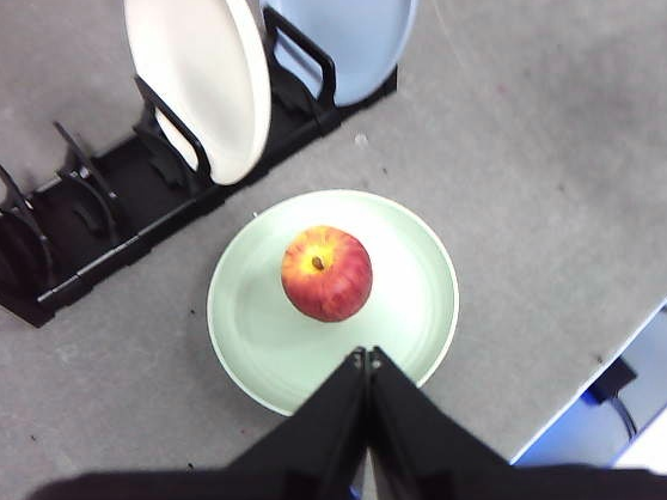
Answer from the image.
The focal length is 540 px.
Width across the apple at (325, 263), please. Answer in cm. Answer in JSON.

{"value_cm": 7.1}

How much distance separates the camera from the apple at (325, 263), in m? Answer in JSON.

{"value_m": 0.401}

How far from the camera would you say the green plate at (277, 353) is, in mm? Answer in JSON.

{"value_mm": 434}

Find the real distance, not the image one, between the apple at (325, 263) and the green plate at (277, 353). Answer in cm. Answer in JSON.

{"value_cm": 8.9}

